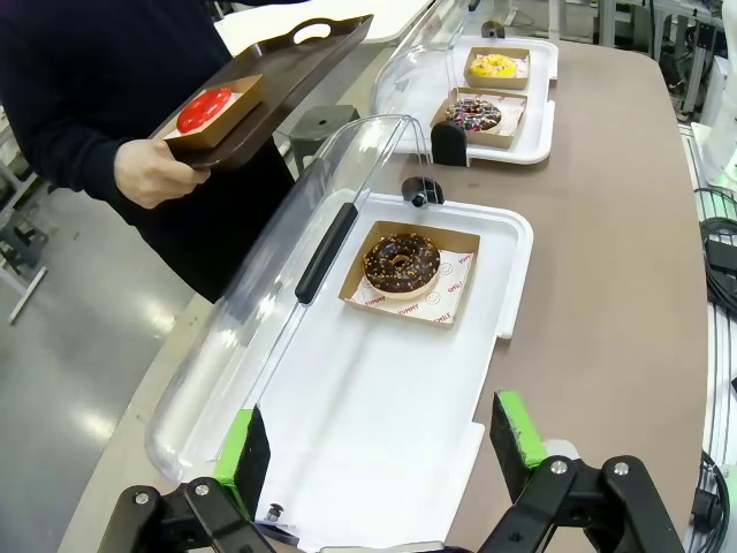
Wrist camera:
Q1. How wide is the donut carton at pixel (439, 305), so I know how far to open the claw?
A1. Roughly 15.0 centimetres.

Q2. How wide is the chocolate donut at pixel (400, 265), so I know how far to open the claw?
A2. Roughly 9.0 centimetres.

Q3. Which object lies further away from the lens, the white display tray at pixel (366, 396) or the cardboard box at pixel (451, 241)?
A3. The cardboard box.

